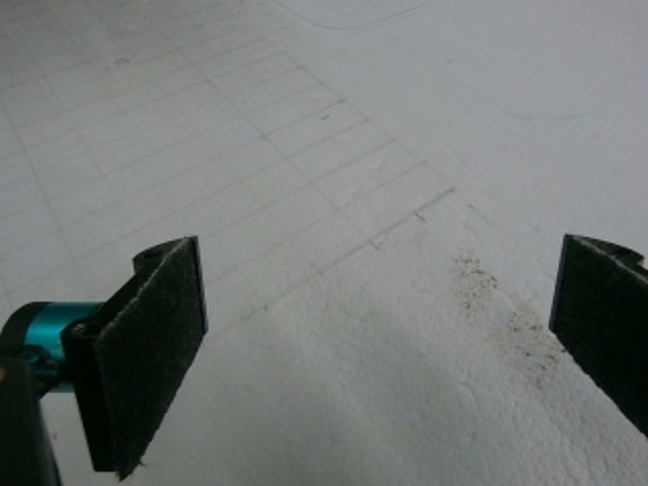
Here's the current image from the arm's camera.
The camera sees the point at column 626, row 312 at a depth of 8cm.
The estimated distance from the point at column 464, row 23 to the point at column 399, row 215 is 17cm.
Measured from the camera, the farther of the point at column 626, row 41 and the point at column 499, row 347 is the point at column 626, row 41.
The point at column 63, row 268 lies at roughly 16cm from the camera.
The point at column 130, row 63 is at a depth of 25cm.
